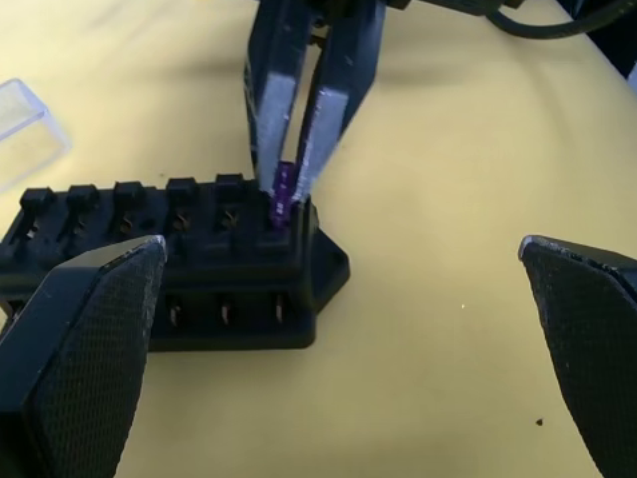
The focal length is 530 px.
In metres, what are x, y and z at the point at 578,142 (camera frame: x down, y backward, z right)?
(-0.035, -0.189, 0.093)

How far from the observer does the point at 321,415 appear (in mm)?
136

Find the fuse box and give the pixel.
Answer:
(175, 267)

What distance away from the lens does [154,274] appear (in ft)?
0.322

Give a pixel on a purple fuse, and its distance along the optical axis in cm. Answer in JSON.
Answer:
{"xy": [283, 187], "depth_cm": 14.2}

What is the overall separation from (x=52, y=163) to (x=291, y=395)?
5.53 inches

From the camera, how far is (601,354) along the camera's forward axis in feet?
0.264

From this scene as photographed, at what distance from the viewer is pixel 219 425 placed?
135 millimetres

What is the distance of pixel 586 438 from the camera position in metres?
0.086

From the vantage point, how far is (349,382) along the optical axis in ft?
0.461

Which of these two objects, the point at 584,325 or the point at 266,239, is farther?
the point at 266,239

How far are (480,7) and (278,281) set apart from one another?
4.42 inches

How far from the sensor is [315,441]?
0.433ft

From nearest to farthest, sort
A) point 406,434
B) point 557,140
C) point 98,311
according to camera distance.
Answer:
point 98,311 < point 406,434 < point 557,140

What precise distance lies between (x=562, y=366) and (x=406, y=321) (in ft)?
0.193

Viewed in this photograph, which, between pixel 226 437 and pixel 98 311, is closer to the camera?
pixel 98 311

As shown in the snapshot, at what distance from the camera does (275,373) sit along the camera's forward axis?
0.473 ft

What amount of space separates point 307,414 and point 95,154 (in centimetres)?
13.8

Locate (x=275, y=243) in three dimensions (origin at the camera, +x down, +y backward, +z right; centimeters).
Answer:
(0.1, -13.7, -1.1)
